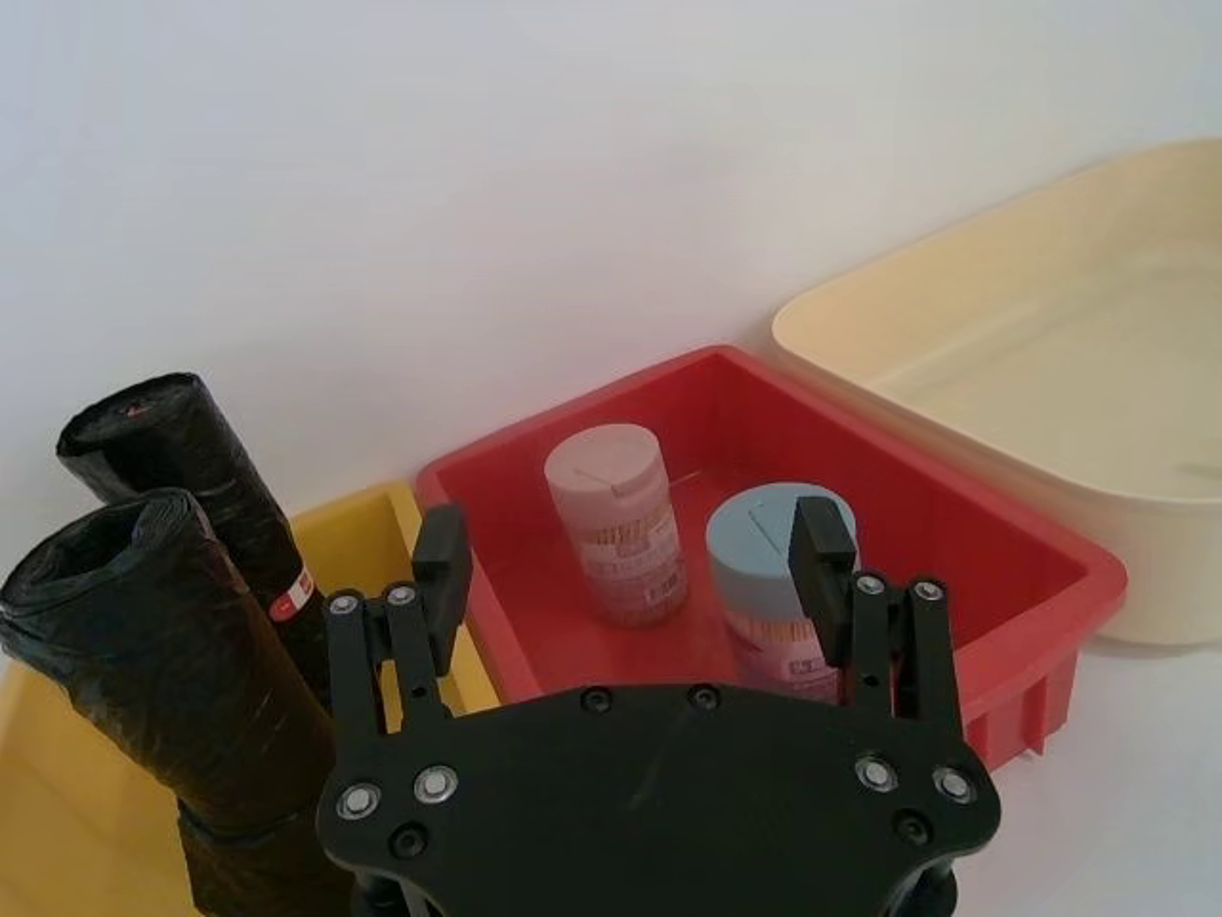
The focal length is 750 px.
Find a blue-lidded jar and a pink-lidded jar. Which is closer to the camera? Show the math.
Blue-lidded jar: pixel (764, 574), depth ≈ 23.9 cm
Pink-lidded jar: pixel (611, 516), depth ≈ 31.0 cm
Depths: 23.9 < 31.0
Answer: blue-lidded jar
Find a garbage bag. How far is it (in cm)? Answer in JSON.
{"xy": [163, 669], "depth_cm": 18.6}
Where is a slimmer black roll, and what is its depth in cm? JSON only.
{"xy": [193, 459], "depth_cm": 25.8}
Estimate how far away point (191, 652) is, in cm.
18.9
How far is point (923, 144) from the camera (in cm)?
44.1
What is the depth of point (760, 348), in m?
0.447
